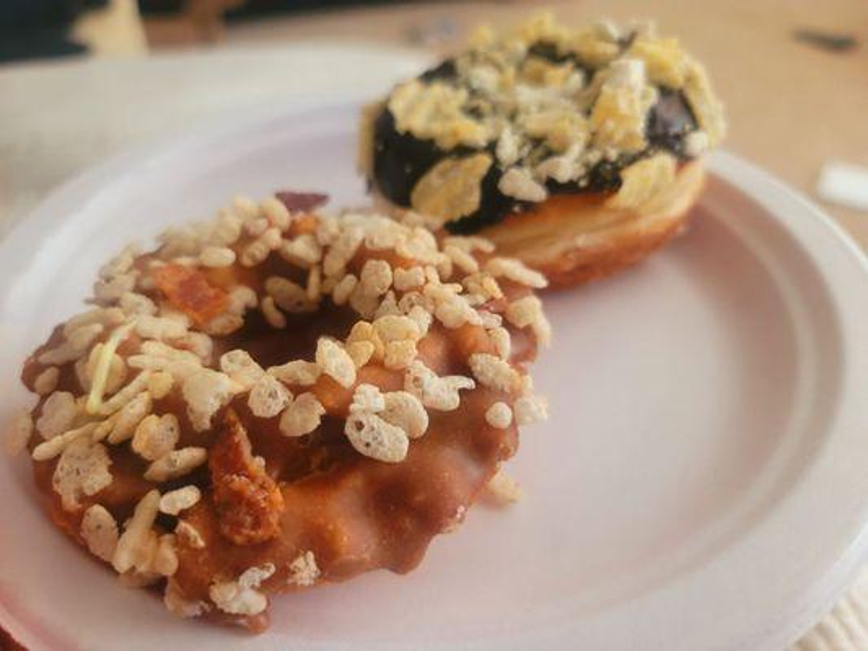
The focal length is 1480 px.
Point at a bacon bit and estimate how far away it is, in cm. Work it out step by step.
Position in the image: (243, 489)
Opposite edges: (227, 412), (256, 542)
Size in pixels = √((256 − 227)² + (542 − 412)²) = 133 px
True size ≈ 2.2 cm
Distance from the camera = focal length × true size ÷ size in pixels = 1480 × 2.2 ÷ 133 = 24.5 cm
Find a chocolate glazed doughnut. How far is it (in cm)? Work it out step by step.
Position in the image: (282, 399)
Opposite edges: (38, 477), (546, 321)
Size in pixels = √((546 − 38)² + (477 − 321)²) = 531 px
True size ≈ 9.2 cm
Distance from the camera = focal length × true size ÷ size in pixels = 1480 × 9.2 ÷ 531 = 25.6 cm
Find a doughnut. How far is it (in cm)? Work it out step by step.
Position in the image: (551, 145)
Opposite edges: (359, 152), (720, 139)
Size in pixels = √((720 − 359)² + (152 − 139)²) = 361 px
True size ≈ 7.9 cm
Distance from the camera = focal length × true size ÷ size in pixels = 1480 × 7.9 ÷ 361 = 32.4 cm
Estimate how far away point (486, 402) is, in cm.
25.7
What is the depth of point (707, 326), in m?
0.328
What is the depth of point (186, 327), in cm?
27.8
